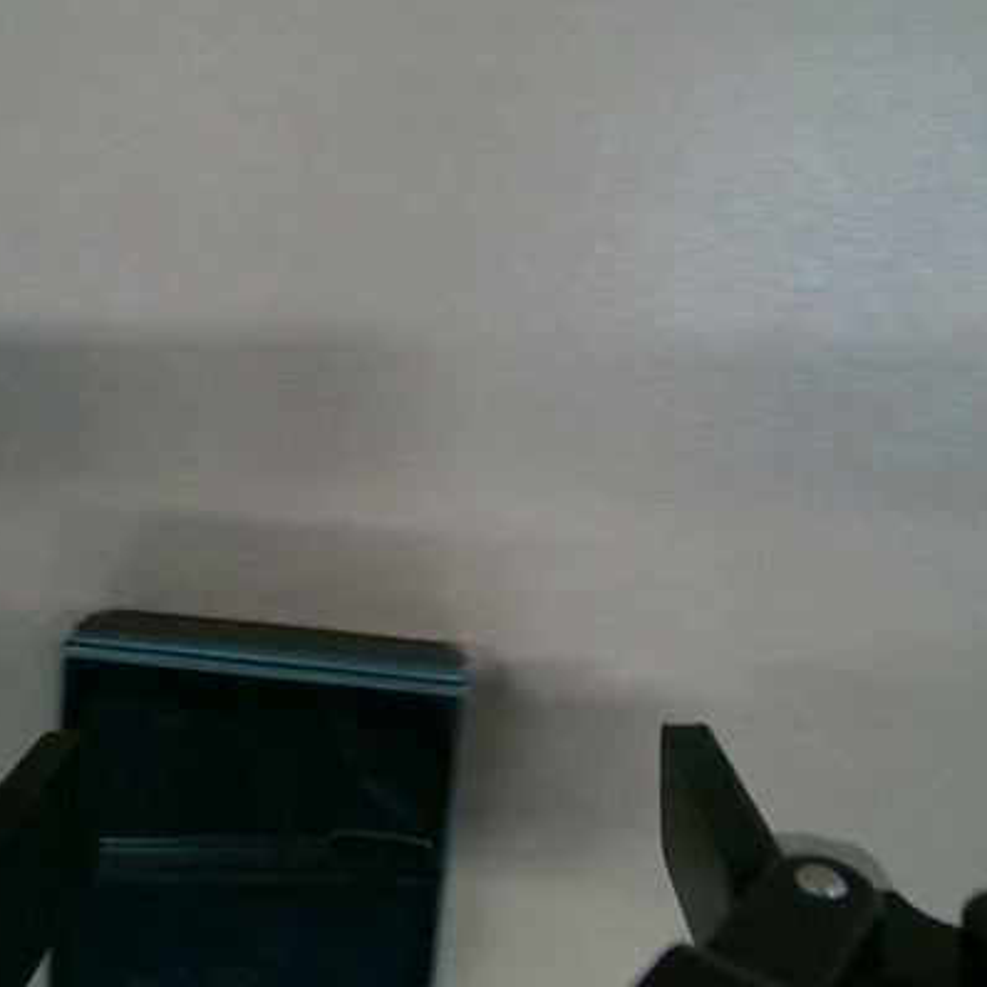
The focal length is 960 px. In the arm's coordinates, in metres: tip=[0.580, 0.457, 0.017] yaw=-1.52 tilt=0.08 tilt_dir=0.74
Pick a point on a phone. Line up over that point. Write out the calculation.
Phone: at (266, 814)
Going straight down, the gripper lands at: (381, 738)
Gap right in the picture: about -0.021 m
Gap up in the picture: about -0.014 m
Picture right, in the arm's axes = (cos(yaw), sin(yaw)) = (cos(-1.52), sin(-1.52)) = (0.051, -0.999)
Picture up, in the arm's axes = (-sin(yaw), cos(yaw)) = (0.999, 0.051)
Move = gap right * picture right + gap up * picture up = -0.021 * (0.051, -0.999) + (-0.014) * (0.999, 0.051) = (-0.015, 0.020) m
Goal = tip + move = (0.580, 0.457) + (-0.015, 0.020) = (0.565, 0.477) m
Distance to move = sqrt((-0.015)^2 + 0.020^2) = 0.025 m
Lined up already (within 0.02 m)? 0.025 >= 0.02, so no
